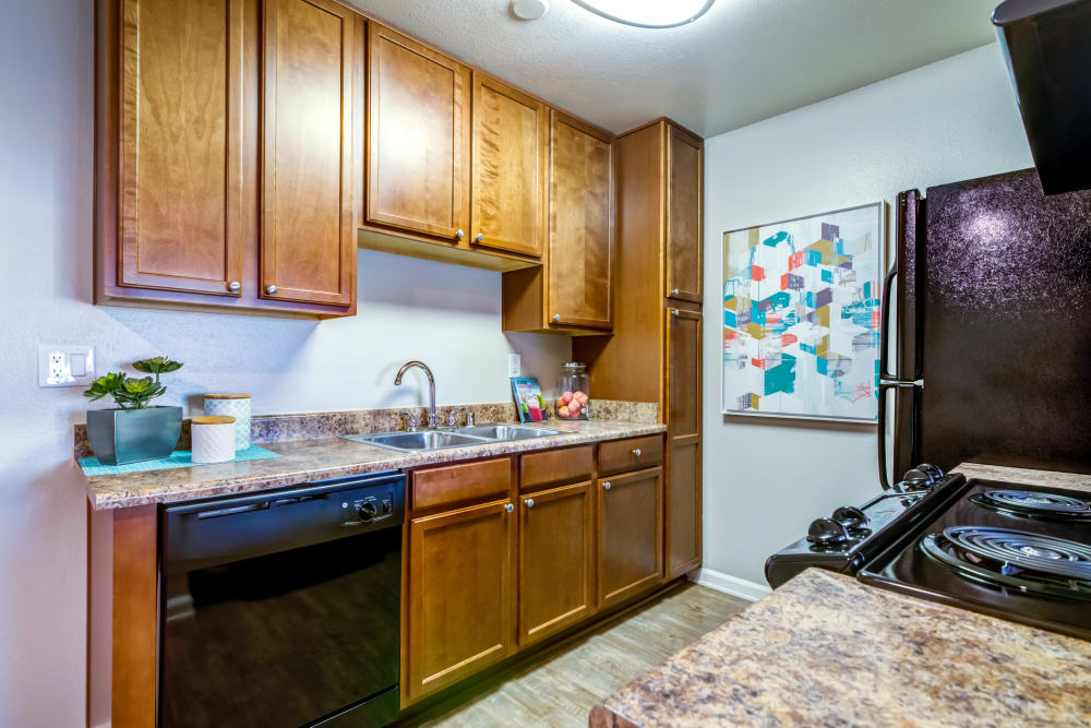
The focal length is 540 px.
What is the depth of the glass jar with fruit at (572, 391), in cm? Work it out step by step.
Edges: (573, 361), (573, 419)
Real size ≈ 31.6 cm
Size in pixels = 419 - 361 = 58 px
Distance = focal length × real size / size in pixels = 540 × 31.6 / 58 = 294.2 cm
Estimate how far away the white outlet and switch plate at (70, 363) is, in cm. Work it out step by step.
Edges: (38, 366), (94, 366)
Real size ≈ 16.4 cm
Size in pixels = 94 - 38 = 56 px
Distance = focal length × real size / size in pixels = 540 × 16.4 / 56 = 158.1 cm
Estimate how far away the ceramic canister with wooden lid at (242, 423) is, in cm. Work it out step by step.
Edges: (236, 393), (236, 450)
Real size ≈ 18.2 cm
Size in pixels = 450 - 393 = 57 px
Distance = focal length × real size / size in pixels = 540 × 18.2 / 57 = 172.4 cm
